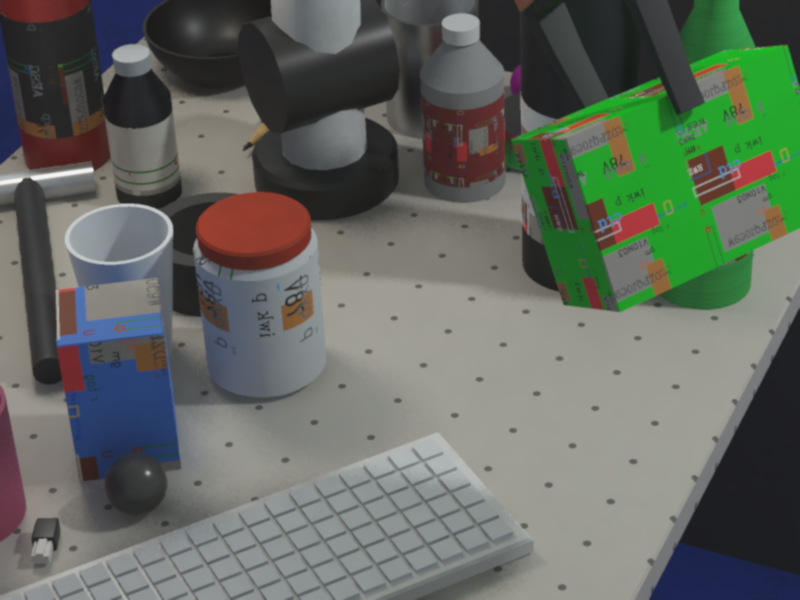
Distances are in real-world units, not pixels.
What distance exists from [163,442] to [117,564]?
11.5 cm

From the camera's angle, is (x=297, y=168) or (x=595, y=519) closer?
(x=595, y=519)

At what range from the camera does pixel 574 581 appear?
1.362 m

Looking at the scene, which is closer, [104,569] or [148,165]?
[104,569]

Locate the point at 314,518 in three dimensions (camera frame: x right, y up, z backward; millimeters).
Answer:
(-57, -146, -1397)

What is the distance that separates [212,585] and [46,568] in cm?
12.1

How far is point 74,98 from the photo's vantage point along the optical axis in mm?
1747

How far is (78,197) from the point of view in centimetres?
176.2

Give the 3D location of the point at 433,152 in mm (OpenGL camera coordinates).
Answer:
(27, 121, -1715)

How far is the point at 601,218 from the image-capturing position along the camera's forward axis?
3.873 ft

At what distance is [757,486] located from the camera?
226.8cm

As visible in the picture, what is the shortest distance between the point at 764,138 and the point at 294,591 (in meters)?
0.415

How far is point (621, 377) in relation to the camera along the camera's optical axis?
1.534 metres

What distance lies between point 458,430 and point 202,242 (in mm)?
225

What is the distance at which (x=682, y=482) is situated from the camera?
56.56 inches

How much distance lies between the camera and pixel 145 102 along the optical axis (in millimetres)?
1687

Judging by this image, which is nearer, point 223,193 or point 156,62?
point 223,193

